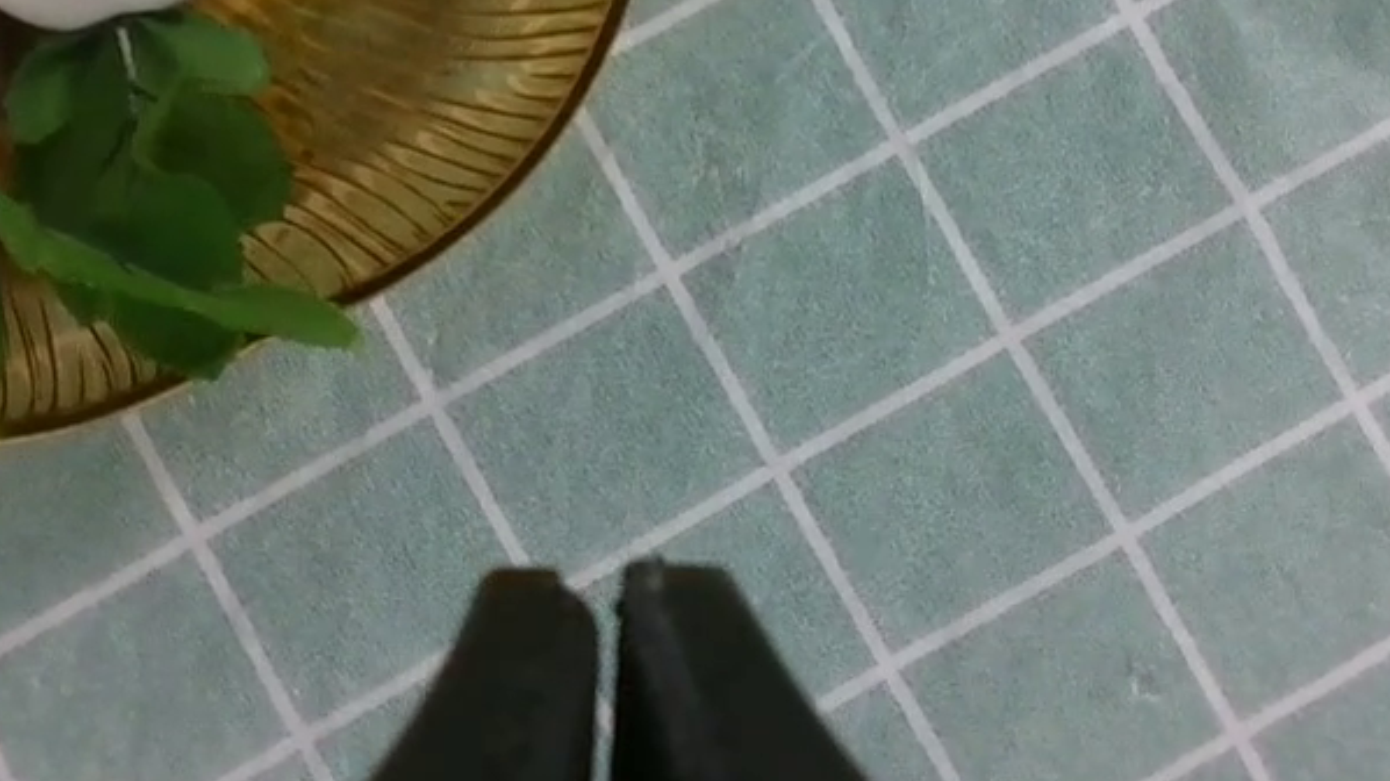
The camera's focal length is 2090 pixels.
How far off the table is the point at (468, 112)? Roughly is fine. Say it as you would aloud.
seventeen millimetres
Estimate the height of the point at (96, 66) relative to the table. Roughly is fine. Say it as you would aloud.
twenty-seven millimetres
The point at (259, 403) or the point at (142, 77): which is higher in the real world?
the point at (142, 77)
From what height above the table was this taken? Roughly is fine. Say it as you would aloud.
three hundred sixty-nine millimetres
